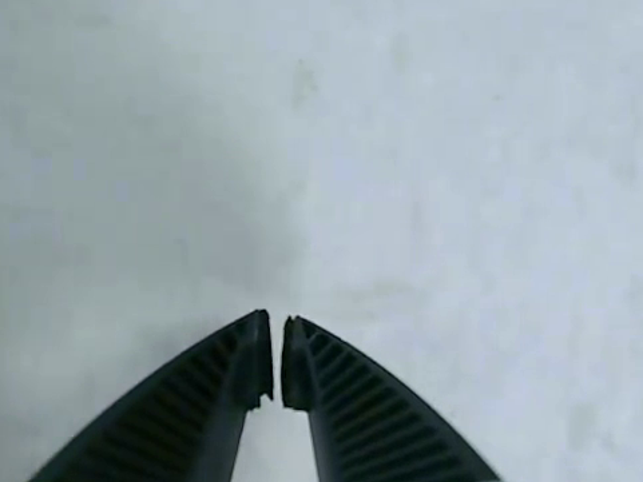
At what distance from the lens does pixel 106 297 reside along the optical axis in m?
0.142

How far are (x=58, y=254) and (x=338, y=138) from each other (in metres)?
0.071

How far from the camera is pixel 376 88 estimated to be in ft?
0.446

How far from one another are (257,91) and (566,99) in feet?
0.226

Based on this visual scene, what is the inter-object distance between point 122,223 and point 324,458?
76 mm

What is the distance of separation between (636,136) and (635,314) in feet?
0.135

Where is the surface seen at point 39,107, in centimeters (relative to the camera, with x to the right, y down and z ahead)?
(-6.4, -3.0, 13.6)

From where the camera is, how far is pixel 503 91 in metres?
0.136

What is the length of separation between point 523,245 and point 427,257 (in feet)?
0.073

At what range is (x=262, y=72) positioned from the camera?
0.135m

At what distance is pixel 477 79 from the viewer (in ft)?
0.445

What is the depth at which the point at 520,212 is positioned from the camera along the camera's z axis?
14.0 cm

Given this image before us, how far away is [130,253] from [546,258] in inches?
3.82

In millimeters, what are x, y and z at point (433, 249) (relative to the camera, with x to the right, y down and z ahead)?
(26, 2, 141)

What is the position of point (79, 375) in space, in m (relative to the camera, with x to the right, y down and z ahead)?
(-0.059, 0.033, 0.145)

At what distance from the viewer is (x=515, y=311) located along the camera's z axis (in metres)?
0.144

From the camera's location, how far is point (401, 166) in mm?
138

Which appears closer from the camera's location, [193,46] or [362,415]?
[362,415]

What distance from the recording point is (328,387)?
10.6 cm

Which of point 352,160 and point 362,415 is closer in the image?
point 362,415
